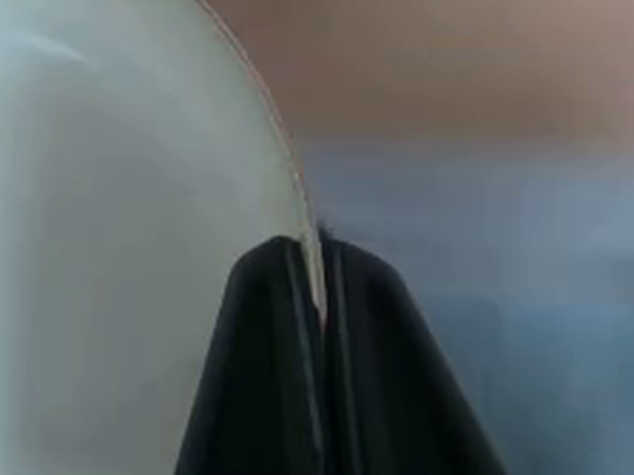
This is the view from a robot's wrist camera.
The camera is separated from the surface at (x=430, y=44) by 0.221 m.
Measured from the camera, the surface at (x=103, y=391) is 0.176 m away.
Of the surface at (x=186, y=297) and the surface at (x=302, y=29), the camera is closer to the surface at (x=186, y=297).
The estimated depth of the surface at (x=535, y=467) from the camera is 0.904 m.
Between the surface at (x=598, y=388) and the surface at (x=177, y=393), the greater distance from the camera belongs to the surface at (x=598, y=388).
